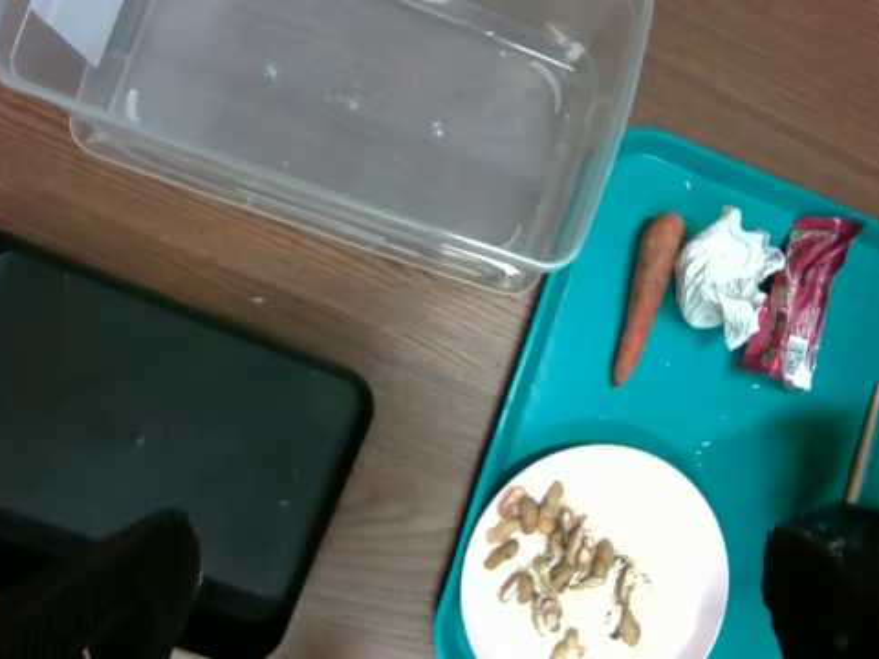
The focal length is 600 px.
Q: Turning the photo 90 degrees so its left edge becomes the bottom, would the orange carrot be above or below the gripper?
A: above
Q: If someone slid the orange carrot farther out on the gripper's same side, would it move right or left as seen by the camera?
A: right
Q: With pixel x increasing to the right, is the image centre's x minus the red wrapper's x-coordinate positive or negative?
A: negative
